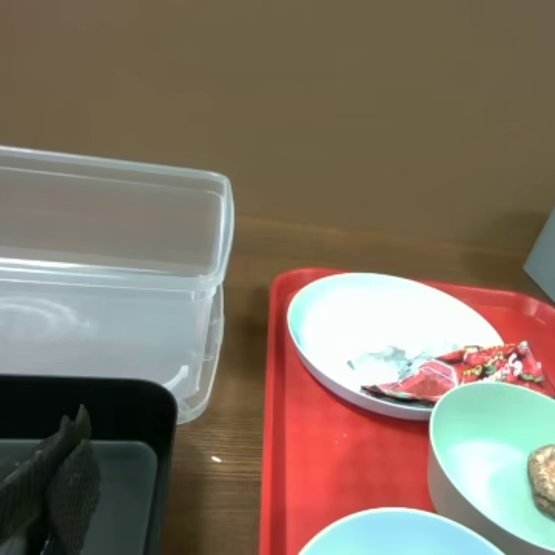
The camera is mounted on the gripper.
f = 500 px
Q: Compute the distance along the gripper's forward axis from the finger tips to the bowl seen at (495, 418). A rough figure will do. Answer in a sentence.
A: Counting only the direction the gripper points, the bowl seen at (495, 418) is ahead of the jaw tips by 19 cm.
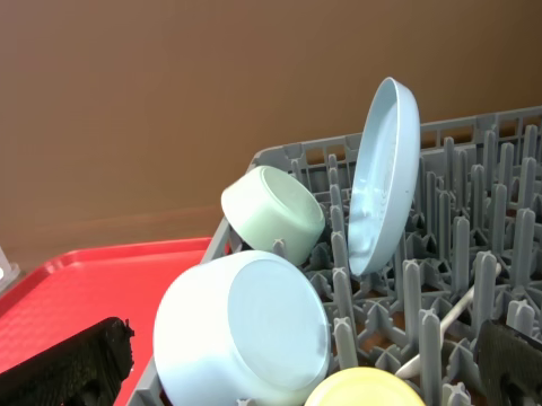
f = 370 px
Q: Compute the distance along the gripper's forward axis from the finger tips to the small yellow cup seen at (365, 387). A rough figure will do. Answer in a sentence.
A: Counting only the direction the gripper points, the small yellow cup seen at (365, 387) is ahead of the jaw tips by 4 cm.
